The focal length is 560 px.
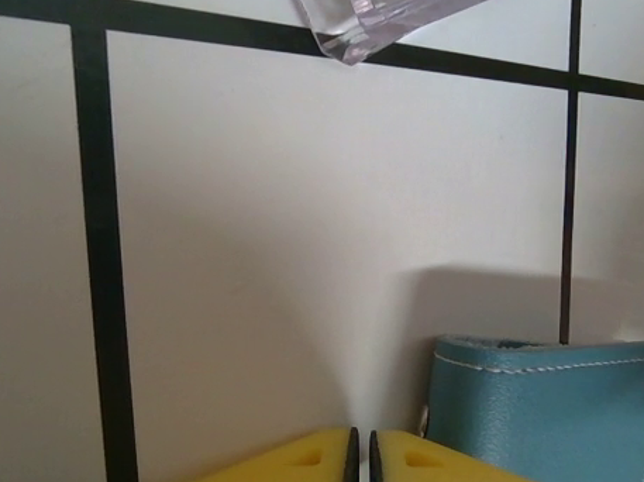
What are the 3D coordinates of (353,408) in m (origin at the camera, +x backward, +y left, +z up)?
(-0.095, -0.005, -0.029)

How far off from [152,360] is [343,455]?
0.030 metres

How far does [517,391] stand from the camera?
0.306 feet

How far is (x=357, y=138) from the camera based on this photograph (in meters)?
0.091

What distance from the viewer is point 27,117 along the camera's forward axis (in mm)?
66

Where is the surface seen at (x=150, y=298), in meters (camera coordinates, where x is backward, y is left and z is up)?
(-0.075, 0.023, -0.008)

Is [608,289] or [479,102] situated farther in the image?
[608,289]

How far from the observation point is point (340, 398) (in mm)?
94

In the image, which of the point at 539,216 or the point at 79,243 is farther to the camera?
the point at 539,216

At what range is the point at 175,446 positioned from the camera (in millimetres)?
79

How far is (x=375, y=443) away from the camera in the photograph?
0.087m

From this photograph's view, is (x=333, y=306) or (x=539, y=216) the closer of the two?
(x=333, y=306)

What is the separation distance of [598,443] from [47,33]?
4.58 inches

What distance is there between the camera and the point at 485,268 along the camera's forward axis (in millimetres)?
111

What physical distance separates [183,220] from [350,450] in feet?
0.135

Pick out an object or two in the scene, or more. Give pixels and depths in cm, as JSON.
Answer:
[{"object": "teal card holder", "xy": [550, 420], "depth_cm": 9.9}]

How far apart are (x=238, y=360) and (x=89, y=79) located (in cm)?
4.2

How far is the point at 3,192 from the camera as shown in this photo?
6.5 cm
